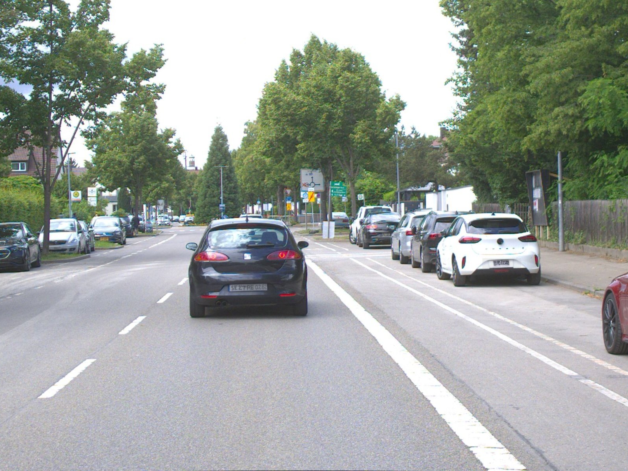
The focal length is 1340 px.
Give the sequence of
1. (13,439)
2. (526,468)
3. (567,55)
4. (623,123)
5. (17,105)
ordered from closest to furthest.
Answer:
(526,468) < (13,439) < (623,123) < (567,55) < (17,105)

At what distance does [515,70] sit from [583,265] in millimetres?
14560

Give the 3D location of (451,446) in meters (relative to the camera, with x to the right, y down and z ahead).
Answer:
(0.91, 1.38, 8.90)

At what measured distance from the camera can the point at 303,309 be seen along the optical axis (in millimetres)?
20906

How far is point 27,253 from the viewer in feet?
132

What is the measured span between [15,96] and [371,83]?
22.4 meters

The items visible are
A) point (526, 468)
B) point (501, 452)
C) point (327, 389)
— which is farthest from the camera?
point (327, 389)

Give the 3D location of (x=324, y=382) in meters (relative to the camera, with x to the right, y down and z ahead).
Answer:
(0.09, 1.33, 12.31)

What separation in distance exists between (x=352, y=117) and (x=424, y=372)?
52879mm

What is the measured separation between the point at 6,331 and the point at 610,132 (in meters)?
20.5

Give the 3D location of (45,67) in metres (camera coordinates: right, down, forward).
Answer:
(-10.02, -6.23, 50.01)

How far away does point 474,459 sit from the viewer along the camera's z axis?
27.5 feet

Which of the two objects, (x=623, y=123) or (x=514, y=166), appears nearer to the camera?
(x=623, y=123)

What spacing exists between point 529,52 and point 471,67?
33.5 ft

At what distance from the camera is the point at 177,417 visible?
10193mm

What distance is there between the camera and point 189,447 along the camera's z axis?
8907 mm

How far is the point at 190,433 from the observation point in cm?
950

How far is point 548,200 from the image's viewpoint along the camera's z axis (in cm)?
4308

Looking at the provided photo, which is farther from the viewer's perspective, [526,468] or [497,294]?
[497,294]

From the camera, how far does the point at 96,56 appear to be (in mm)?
49116

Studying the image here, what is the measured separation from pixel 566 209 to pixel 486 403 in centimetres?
2984

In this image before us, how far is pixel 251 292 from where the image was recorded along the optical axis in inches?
729
